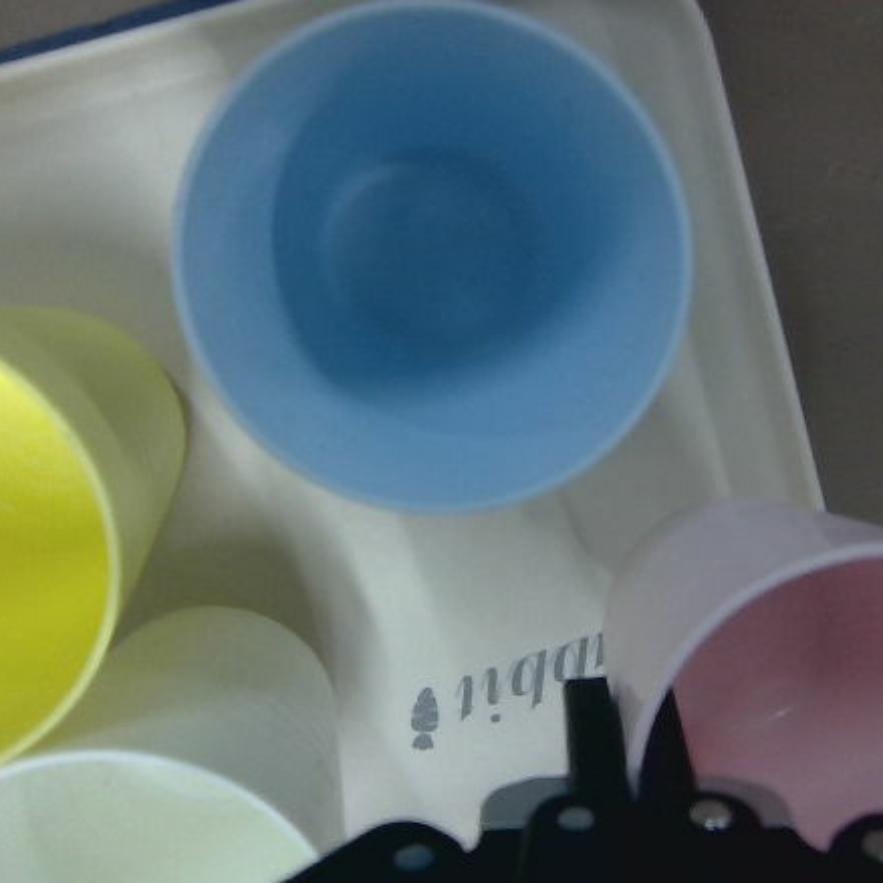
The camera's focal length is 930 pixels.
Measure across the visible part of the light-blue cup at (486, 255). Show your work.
Real span ~ 7.5 cm
Edge pixels: (176, 255), (690, 255)
Span in the image = 690 - 176 = 514 px
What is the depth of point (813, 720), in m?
0.215
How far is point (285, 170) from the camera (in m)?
0.168
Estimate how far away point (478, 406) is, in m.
0.182
